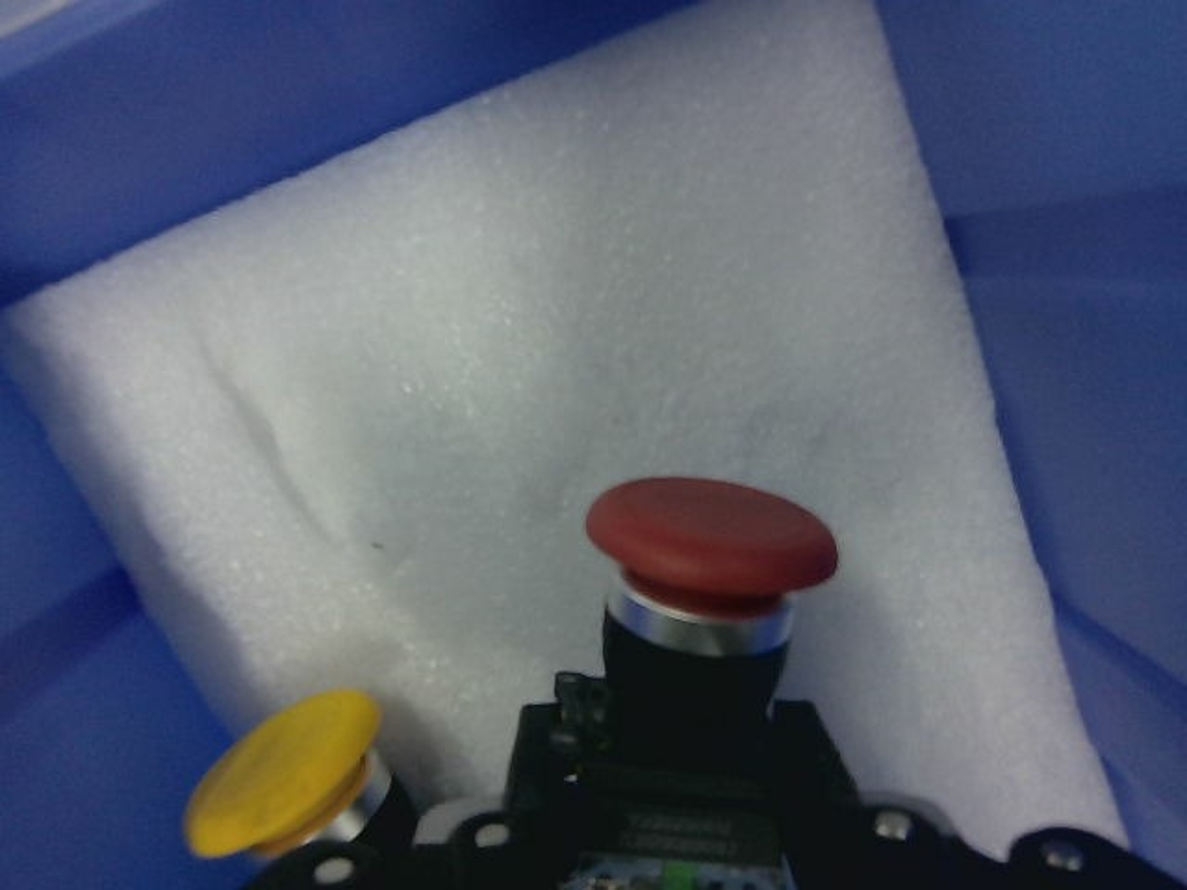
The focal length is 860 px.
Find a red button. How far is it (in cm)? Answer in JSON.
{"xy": [711, 542], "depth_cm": 13.4}
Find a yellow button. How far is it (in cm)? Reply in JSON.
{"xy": [293, 774], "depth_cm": 14.8}
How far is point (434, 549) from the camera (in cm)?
17.0
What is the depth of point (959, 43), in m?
0.129
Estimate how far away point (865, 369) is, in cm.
16.4
